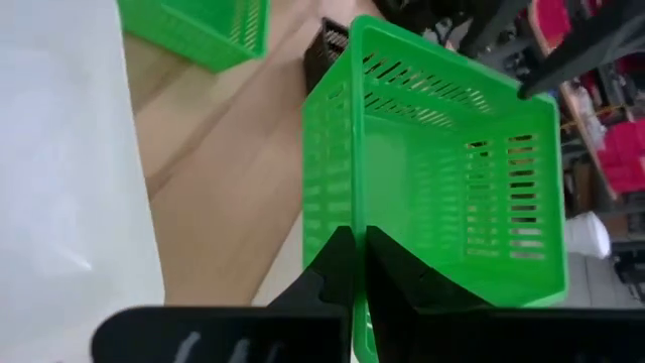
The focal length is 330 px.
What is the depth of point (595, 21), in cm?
12.3
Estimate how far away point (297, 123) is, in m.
0.348
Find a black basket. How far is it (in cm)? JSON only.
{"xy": [328, 45], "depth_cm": 33.4}
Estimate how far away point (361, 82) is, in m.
0.110
